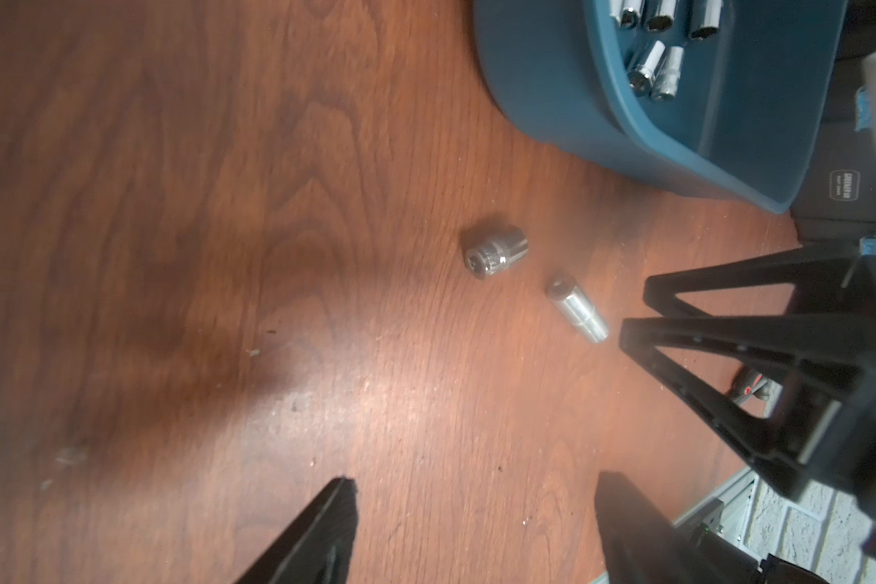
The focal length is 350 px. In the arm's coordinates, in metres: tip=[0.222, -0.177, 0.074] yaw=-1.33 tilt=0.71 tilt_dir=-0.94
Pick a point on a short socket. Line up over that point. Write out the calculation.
Short socket: pixel (495, 250)
Where the gripper would land: (386, 388)
Offset right in the picture: about 0.045 m
Offset up in the picture: about 0.051 m
Picture right, in the arm's axes = (cos(yaw), sin(yaw)) = (cos(-1.33), sin(-1.33)) = (0.238, -0.971)
Picture up, in the arm's axes = (-sin(yaw), cos(yaw)) = (0.971, 0.238)
Move = offset right * picture right + offset up * picture up = 0.045 * (0.238, -0.971) + 0.051 * (0.971, 0.238) = (0.060, -0.032) m
Goal = tip + move = (0.222, -0.177) + (0.060, -0.032) = (0.282, -0.209) m
Distance to move = sqrt(0.060^2 + (-0.032)^2) = 0.068 m
Lined up already (within 0.02 m)? 0.068 >= 0.02, so no
